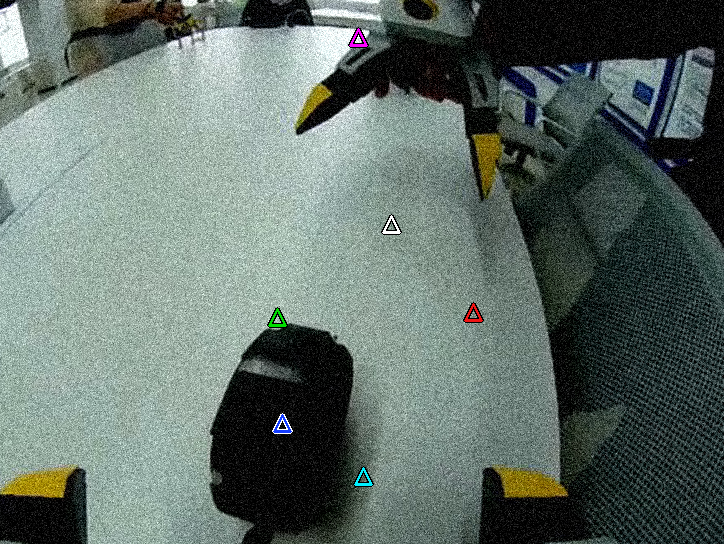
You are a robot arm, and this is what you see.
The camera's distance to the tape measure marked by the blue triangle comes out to 10.2 centimeters.
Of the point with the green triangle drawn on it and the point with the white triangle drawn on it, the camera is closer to the point with the green triangle drawn on it.
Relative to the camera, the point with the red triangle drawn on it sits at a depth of 26.5 centimeters.
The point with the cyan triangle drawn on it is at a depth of 16.6 centimeters.
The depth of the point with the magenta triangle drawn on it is 125.6 centimeters.
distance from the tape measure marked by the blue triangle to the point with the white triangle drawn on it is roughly 24.6 centimeters
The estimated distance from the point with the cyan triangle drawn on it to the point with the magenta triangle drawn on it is 155.3 centimeters.
